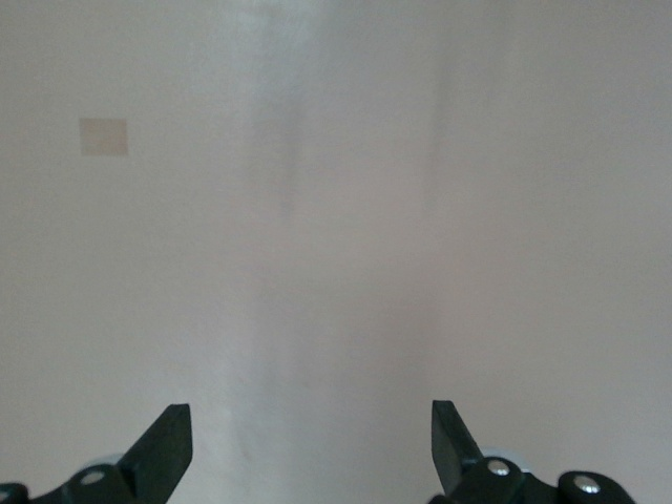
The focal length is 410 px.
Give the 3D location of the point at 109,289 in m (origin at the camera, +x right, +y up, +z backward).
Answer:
(-0.156, -0.022, -0.275)

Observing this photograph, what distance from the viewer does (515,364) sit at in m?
0.309

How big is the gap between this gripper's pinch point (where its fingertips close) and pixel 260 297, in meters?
0.133

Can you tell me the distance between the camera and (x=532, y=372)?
12.24 inches

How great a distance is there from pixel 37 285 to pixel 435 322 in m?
0.276

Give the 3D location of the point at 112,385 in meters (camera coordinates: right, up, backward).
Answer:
(-0.160, -0.091, -0.285)

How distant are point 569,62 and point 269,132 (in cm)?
21.0

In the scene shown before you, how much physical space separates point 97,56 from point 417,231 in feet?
0.772

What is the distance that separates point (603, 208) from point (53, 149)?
380 mm

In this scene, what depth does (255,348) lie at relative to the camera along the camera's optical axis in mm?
290

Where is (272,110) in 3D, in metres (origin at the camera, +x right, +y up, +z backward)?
(-0.044, 0.096, -0.266)

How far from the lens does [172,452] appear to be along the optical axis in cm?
13.4

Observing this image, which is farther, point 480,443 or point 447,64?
point 480,443

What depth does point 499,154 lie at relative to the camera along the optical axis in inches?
11.13

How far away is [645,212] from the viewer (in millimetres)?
298

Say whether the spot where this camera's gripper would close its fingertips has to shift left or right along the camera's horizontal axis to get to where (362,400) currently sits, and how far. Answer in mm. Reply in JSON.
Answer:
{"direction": "right", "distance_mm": 28}

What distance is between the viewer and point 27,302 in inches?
10.70

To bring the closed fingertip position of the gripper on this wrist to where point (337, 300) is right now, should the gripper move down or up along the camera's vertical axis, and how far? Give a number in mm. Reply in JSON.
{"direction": "up", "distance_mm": 31}

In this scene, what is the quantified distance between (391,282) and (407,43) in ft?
0.529

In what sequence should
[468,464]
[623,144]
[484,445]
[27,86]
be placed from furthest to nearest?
[484,445], [623,144], [27,86], [468,464]

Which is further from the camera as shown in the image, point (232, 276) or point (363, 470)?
point (363, 470)

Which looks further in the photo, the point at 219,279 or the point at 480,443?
the point at 480,443

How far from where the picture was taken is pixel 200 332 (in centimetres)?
28.5

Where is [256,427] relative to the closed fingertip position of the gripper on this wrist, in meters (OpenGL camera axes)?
(-0.051, -0.064, -0.135)

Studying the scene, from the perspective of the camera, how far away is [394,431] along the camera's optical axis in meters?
0.309

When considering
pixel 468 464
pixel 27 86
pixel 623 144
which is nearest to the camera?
pixel 468 464

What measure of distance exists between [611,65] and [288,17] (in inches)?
8.76
